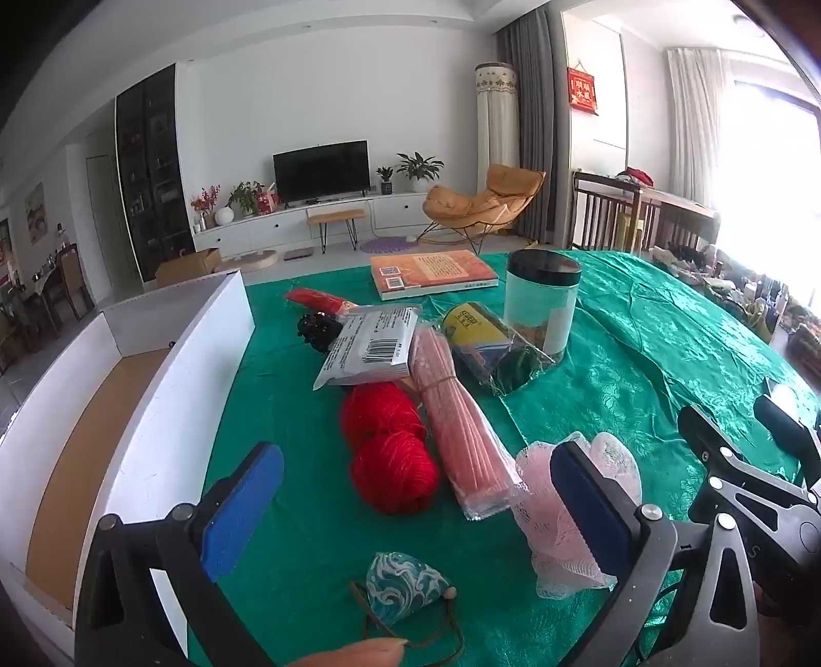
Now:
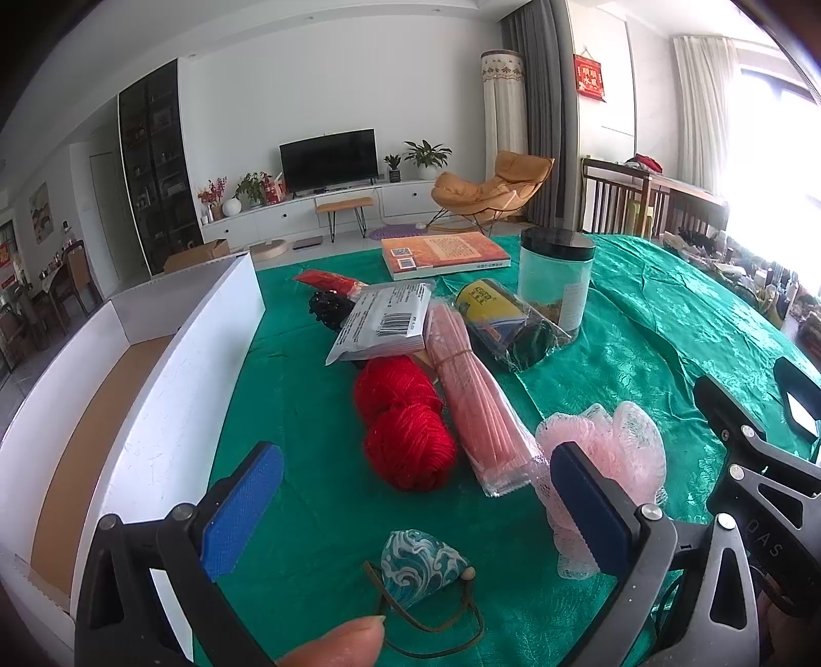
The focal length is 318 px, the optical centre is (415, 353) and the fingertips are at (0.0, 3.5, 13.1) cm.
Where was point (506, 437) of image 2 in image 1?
[487, 464]
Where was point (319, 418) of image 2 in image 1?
[308, 440]
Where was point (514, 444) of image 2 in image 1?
[495, 470]
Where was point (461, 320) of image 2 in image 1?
[446, 345]
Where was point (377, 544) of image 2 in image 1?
[364, 564]
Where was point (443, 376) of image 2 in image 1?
[427, 401]
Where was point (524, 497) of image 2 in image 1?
[504, 521]
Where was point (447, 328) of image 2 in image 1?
[432, 354]
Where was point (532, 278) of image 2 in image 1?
[519, 301]
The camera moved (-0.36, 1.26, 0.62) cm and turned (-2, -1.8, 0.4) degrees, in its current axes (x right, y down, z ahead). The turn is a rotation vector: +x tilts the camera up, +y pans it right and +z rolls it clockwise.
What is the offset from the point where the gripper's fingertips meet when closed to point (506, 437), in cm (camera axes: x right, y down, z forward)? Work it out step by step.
In image 1: (487, 464)
Lens distortion: too large to triangulate
Depth ≈ 19.6 cm
Right of the camera ≈ 5.9 cm
Down from the camera ≈ 5.5 cm
From the fingertips = (right, down, depth) - fingertips = (5.9, 5.5, 19.6) - (0.0, 3.5, 13.1) = (5.9, 2.0, 6.5) cm
Between the fingers? no
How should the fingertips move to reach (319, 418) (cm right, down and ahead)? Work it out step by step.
In image 1: (308, 440)
Lens distortion: too large to triangulate
Depth ≈ 27.0 cm
Right of the camera ≈ -8.5 cm
Down from the camera ≈ 5.8 cm
From the fingertips = (right, down, depth) - fingertips = (-8.5, 5.8, 27.0) - (0.0, 3.5, 13.1) = (-8.5, 2.3, 13.9) cm
Between the fingers? no
